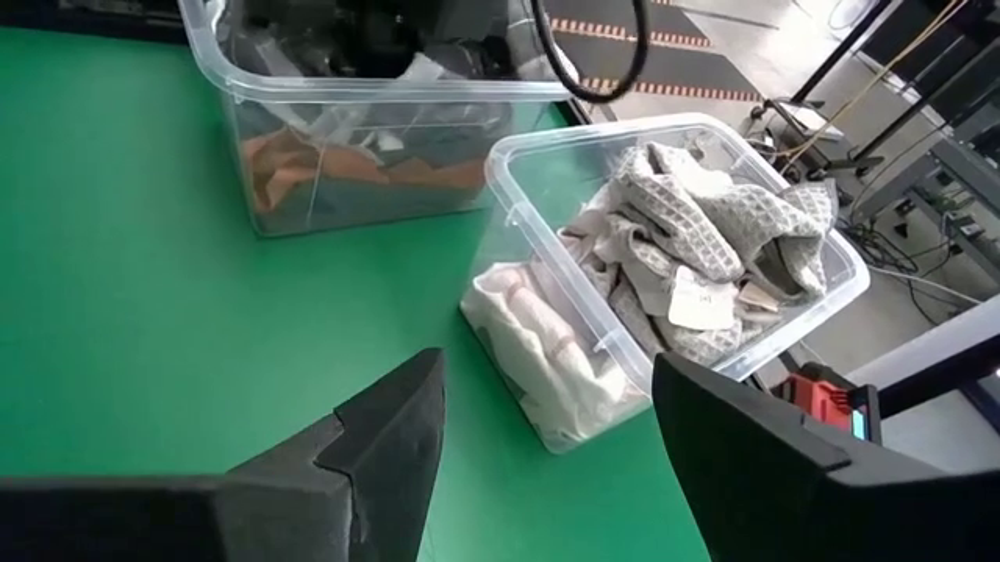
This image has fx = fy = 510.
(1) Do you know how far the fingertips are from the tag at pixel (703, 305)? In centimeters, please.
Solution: 15.0 centimeters
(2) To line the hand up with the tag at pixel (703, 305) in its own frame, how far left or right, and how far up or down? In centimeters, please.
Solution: right 8.1 centimeters / down 3.7 centimeters
